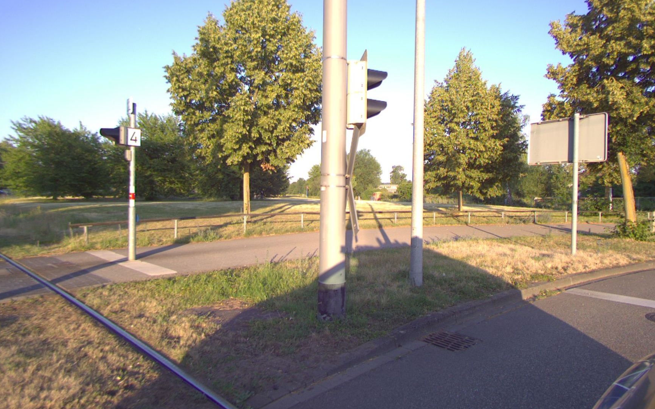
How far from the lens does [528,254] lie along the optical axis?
886cm

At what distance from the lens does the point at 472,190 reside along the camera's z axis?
67.7ft

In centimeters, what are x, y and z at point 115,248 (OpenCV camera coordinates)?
(-563, 113, 994)

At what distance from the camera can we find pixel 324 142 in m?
4.56

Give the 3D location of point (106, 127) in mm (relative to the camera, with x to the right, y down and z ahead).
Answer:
(-4755, -1595, 8021)

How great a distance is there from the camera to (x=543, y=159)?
998 cm

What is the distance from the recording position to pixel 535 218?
65.8 ft

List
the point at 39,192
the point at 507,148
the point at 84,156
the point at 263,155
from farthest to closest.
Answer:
the point at 84,156
the point at 39,192
the point at 507,148
the point at 263,155

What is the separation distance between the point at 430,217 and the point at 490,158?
13.8 ft

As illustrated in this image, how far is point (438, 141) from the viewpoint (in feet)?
64.9

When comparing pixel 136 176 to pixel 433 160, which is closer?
pixel 433 160

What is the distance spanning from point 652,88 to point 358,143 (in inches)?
547

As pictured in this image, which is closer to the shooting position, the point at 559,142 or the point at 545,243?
the point at 559,142

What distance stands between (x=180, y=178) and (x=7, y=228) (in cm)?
2571

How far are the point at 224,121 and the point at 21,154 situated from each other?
1398 inches

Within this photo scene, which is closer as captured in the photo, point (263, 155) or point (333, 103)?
point (333, 103)

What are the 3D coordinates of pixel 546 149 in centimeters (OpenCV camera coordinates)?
(577, -140, 998)

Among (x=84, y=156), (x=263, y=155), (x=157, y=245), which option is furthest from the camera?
(x=84, y=156)

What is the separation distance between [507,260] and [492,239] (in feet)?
14.9

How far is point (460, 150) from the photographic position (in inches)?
842

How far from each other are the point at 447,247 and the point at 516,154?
12498mm

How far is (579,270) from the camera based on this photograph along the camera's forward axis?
7.42m

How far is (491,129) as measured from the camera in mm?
18738
